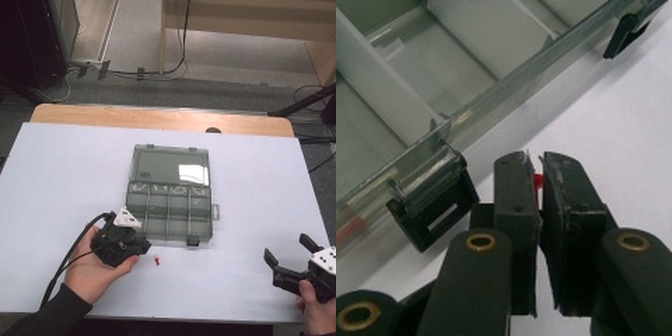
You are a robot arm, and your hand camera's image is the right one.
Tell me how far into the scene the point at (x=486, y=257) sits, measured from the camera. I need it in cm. About 6.5 centimetres
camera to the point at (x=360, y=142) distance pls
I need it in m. About 0.138 metres
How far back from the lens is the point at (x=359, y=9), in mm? About 138 millimetres
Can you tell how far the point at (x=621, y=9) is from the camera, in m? About 0.144 metres
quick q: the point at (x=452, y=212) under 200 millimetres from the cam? Yep
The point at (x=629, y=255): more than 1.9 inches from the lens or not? Yep
